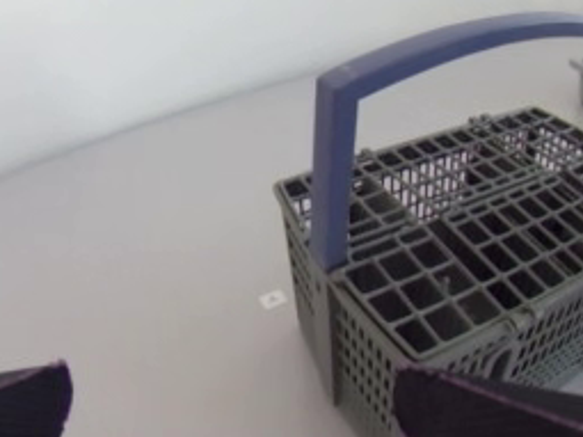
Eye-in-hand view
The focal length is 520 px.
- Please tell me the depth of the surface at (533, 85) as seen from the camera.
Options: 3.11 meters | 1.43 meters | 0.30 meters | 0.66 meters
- 0.66 meters
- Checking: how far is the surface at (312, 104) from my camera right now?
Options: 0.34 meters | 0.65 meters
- 0.65 meters
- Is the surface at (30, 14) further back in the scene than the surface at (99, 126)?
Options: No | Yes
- No
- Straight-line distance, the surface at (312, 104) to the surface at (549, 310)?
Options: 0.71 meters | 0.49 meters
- 0.49 meters
